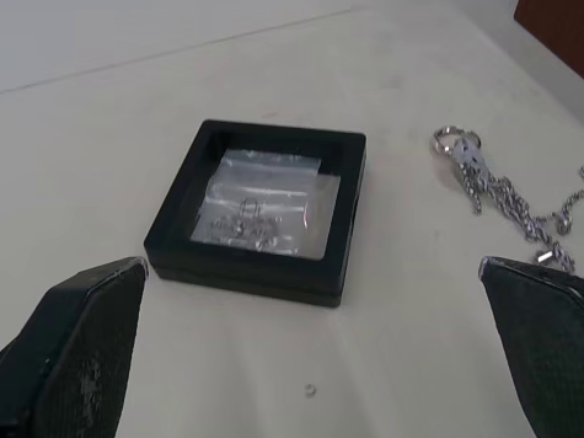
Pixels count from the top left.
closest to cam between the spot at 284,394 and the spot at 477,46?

the spot at 284,394

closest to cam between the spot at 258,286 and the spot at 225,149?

the spot at 258,286

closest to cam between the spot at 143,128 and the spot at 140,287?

the spot at 140,287

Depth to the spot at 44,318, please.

2.7 inches

